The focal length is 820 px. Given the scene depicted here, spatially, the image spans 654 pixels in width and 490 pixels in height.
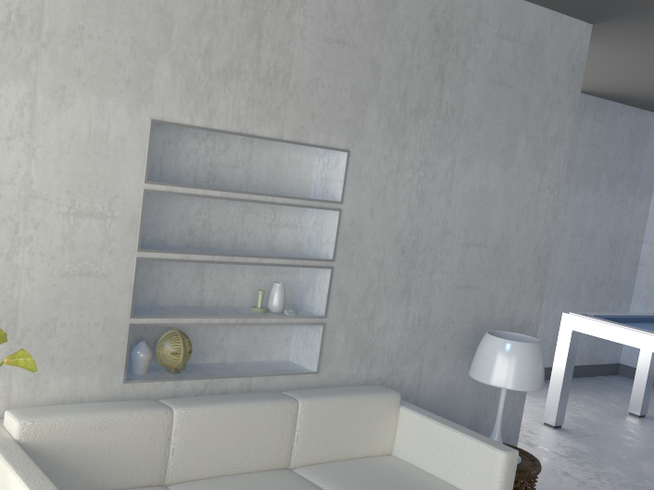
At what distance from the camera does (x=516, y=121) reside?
13.6 ft

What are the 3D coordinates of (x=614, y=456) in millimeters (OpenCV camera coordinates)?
(1870, 1377, 5375)

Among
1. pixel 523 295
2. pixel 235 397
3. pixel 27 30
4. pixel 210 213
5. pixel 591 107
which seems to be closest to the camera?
pixel 27 30

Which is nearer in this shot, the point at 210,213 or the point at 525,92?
the point at 210,213

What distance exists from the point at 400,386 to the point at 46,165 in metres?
2.01

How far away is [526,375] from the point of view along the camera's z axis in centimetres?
373

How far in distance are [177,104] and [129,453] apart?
127 centimetres

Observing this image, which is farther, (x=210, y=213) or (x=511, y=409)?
(x=511, y=409)

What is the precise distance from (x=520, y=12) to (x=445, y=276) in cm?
131

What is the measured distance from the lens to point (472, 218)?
407cm

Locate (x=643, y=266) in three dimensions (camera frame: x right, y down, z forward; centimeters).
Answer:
(301, 21, 799)

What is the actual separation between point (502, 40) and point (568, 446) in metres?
2.81

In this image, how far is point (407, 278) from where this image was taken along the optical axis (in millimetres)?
3866

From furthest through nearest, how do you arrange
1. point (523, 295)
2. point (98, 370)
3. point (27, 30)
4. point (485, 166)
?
point (523, 295) → point (485, 166) → point (98, 370) → point (27, 30)

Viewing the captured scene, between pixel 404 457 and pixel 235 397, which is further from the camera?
pixel 404 457

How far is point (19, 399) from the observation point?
9.20 ft

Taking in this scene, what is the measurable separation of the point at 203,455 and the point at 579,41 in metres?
2.87

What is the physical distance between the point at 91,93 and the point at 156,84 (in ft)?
0.81

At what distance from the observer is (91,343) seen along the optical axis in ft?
9.64

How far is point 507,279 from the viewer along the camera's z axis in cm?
431

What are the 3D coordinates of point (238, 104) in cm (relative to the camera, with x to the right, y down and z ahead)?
(-34, -54, 317)

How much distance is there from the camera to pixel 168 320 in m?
3.12

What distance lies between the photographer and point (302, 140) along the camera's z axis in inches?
133
